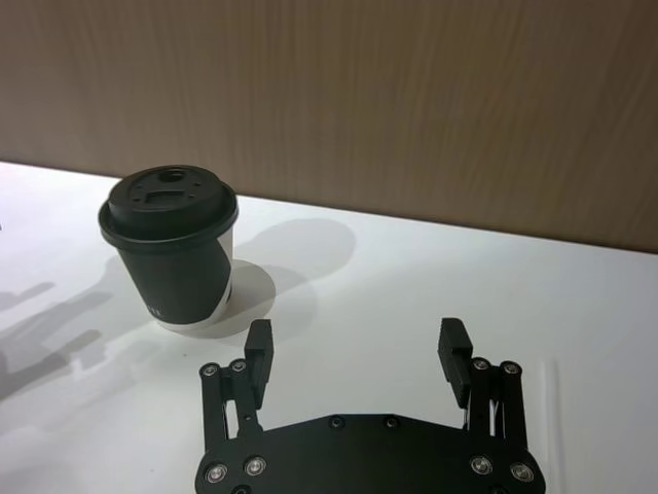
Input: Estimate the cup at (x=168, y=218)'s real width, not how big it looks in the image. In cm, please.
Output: I'd estimate 7 cm.
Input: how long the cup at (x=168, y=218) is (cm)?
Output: 12 cm or so.
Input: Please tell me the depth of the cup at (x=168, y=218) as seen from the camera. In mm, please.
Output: Depth: 251 mm.
